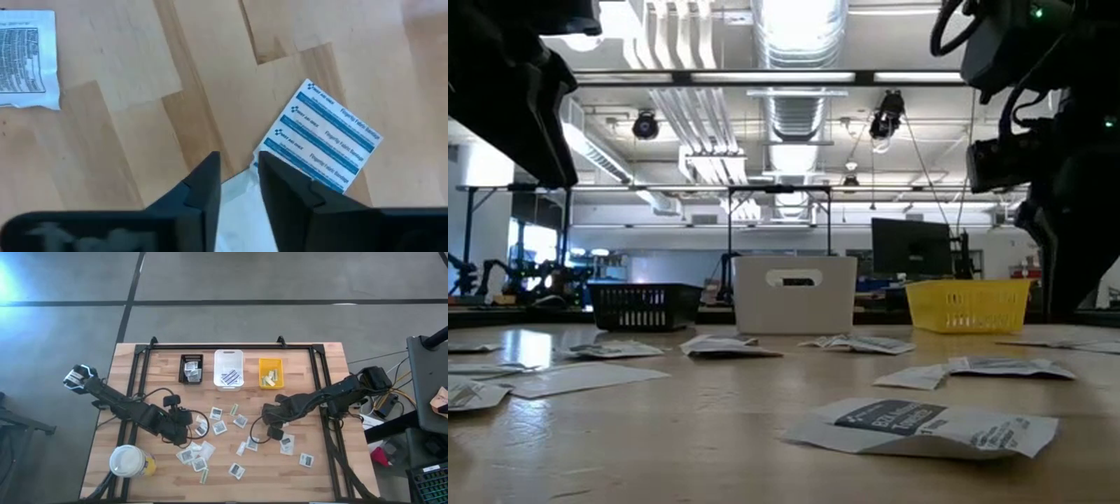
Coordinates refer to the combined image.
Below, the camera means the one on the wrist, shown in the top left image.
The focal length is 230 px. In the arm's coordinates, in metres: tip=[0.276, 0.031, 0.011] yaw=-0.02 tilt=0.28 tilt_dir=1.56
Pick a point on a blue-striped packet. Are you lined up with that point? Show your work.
Blue-striped packet: at (322, 136)
Spot straight below the gripper: (240, 153)
Gap right in the image ≈ 0.048 m
Gap up in the image ≈ 0.009 m
Image right, in the arm's axes = (cos(yaw), sin(yaw)) = (cos(-0.02), sin(-0.02)) = (1.000, -0.020)
Image up, in the arm's axes = (-sin(yaw), cos(yaw)) = (0.020, 1.000)
Move = gap right × image right + gap up × image up = 0.048 × (1.000, -0.020) + 0.009 × (0.020, 1.000) = (0.048, 0.008) m
Goal = tip + move = (0.276, 0.031) + (0.048, 0.008) = (0.324, 0.039) m
Length of the move = √(0.048² + 0.008²) = 0.049 m
Lined up (within 0.02 m)? 0.049 ≥ 0.02, so no
